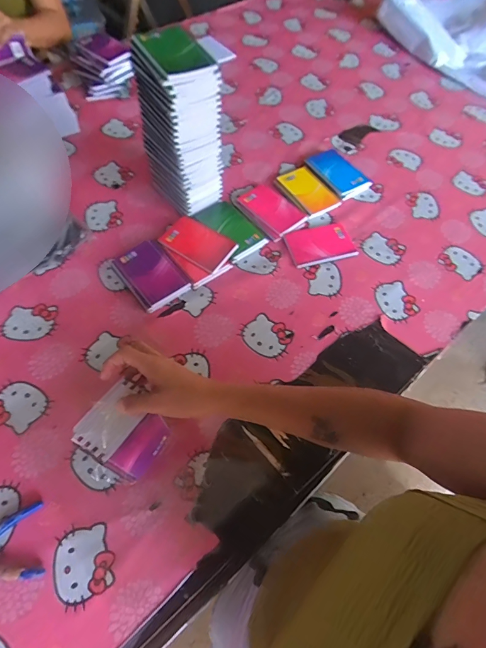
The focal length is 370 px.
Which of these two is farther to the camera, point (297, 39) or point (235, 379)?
point (297, 39)

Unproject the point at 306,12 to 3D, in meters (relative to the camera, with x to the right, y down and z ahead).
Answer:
(0.218, -1.066, 1.275)

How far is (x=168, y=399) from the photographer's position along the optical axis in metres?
0.42

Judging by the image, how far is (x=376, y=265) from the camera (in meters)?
0.75

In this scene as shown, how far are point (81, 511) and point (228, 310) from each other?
376mm

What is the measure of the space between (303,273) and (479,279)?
362 millimetres

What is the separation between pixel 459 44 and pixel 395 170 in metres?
0.63

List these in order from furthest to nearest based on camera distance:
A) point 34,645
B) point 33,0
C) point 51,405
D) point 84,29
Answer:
point 84,29
point 33,0
point 51,405
point 34,645

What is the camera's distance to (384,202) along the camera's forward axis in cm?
84.3

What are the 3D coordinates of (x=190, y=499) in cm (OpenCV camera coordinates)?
(-7.3, 24.4, 51.7)

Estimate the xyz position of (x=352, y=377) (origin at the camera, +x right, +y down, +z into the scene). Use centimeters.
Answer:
(18.2, 9.0, 62.2)

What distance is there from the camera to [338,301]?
69.7 cm

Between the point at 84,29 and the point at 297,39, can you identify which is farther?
the point at 84,29

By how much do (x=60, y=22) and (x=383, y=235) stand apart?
108.0 cm

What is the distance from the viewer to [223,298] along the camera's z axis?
2.232 ft

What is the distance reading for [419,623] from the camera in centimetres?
20.6

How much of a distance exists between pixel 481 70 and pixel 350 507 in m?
1.31

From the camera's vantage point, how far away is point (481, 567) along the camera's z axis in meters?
0.21

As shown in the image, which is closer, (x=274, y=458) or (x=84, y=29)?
(x=274, y=458)

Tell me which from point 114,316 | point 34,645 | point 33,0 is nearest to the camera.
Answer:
point 34,645

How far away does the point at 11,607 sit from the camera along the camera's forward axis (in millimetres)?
453

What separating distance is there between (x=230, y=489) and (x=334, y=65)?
3.945 ft

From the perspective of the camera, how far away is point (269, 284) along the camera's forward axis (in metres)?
0.70
